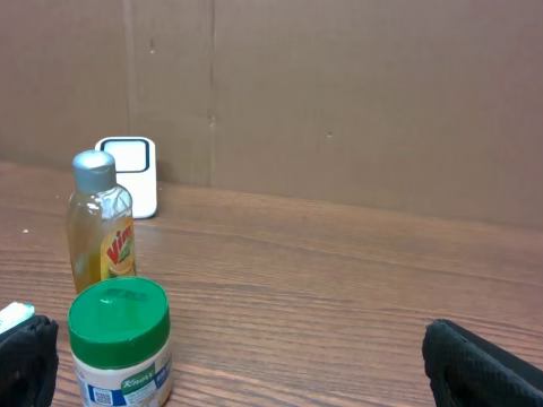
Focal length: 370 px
> Estimate the camera's range to the spot at pixel (x=268, y=204). Round it. Answer in a sentence.
In camera coordinates, the spot at pixel (x=268, y=204) has a depth of 0.61m.
> Would you say the spot at pixel (x=479, y=323) lies more than 0.2m from where the camera is? (yes/no)
yes
> Could you estimate how far the spot at pixel (x=334, y=236) is from the camera? Round it. Answer in a sentence.
Seen from the camera, the spot at pixel (x=334, y=236) lies at a depth of 0.53m.
> The spot at pixel (x=329, y=367) and the spot at pixel (x=209, y=271): which one is nearer to the camera? Answer in a sentence.
From the camera's viewpoint, the closer of the spot at pixel (x=329, y=367) and the spot at pixel (x=209, y=271) is the spot at pixel (x=329, y=367).
